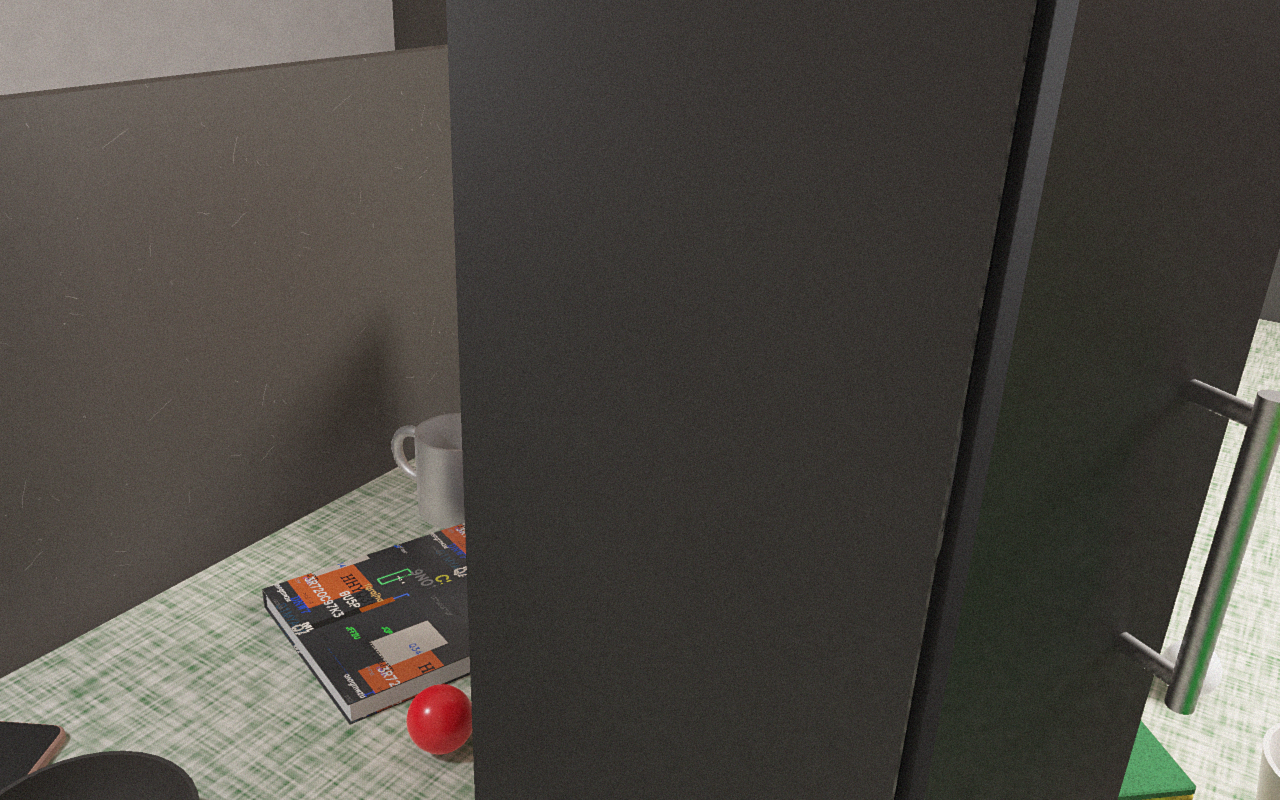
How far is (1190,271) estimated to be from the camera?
0.36 m

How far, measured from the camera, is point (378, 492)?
98.7cm

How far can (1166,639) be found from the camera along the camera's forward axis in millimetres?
828

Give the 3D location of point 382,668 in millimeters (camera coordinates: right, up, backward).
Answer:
(-176, -184, -736)

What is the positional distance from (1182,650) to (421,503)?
667 millimetres

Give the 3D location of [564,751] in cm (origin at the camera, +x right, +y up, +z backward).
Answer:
(-3.4, -16.1, -49.1)

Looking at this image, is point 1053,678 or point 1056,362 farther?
point 1053,678

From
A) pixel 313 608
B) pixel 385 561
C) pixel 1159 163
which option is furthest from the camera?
pixel 385 561

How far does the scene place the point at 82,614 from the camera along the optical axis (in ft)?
2.84

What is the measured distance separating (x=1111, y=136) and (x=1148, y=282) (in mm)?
59

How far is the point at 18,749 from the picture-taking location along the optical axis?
2.189 ft

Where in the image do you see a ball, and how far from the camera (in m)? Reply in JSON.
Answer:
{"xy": [440, 719], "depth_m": 0.666}

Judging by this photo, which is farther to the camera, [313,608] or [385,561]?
[385,561]

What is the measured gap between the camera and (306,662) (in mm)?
764

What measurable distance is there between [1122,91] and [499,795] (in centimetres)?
40.8

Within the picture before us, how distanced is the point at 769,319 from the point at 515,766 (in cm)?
26.6

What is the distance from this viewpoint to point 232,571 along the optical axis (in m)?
0.86

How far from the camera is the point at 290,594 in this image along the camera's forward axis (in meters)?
0.81
